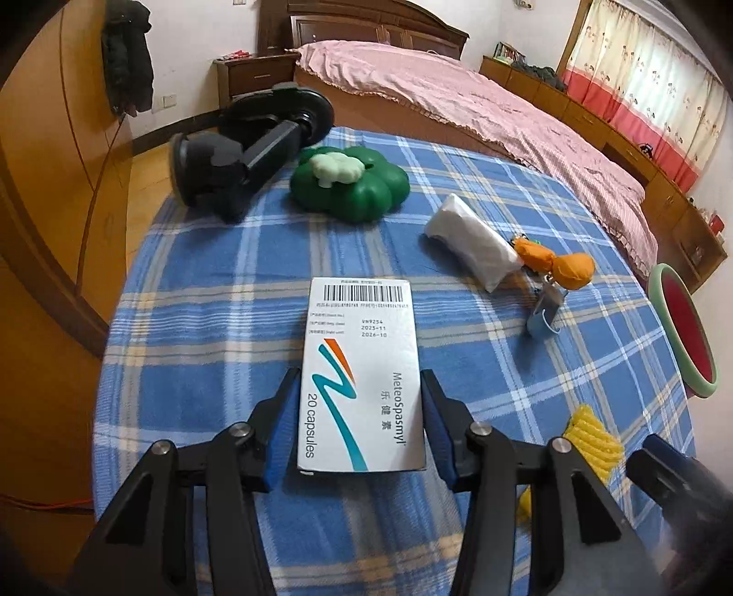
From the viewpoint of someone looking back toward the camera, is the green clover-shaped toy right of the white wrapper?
Yes
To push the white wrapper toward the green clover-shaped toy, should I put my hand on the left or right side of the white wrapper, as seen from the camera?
Right
